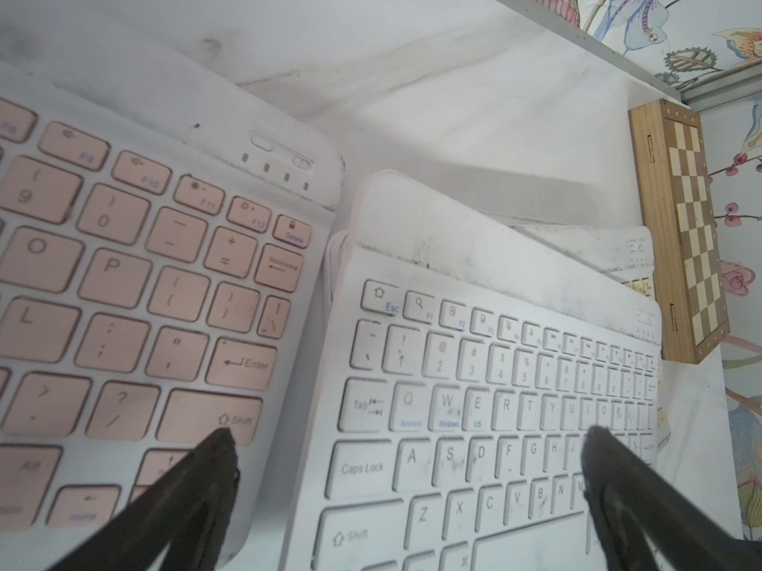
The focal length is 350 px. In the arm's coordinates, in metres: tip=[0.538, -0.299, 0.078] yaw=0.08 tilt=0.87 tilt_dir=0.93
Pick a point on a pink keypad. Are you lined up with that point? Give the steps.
Pink keypad: at (102, 281)
Going straight down, the gripper lands at: (367, 425)
Error right in the image ≈ -0.070 m
Error up in the image ≈ 0.044 m
Image right, in the arm's axes = (cos(yaw), sin(yaw)) = (cos(0.08), sin(0.08)) = (0.997, 0.080)
Image up, in the arm's axes = (-sin(yaw), cos(yaw)) = (-0.080, 0.997)
Move = error right * image right + error up * image up = -0.070 * (0.997, 0.080) + 0.044 * (-0.080, 0.997) = (-0.073, 0.038) m
New position = tip + move = (0.538, -0.299) + (-0.073, 0.038) = (0.465, -0.261) m
Length of the move = sqrt((-0.073)^2 + 0.038^2) = 0.082 m
Lined up (within 0.02 m)? 0.082 >= 0.02, so no
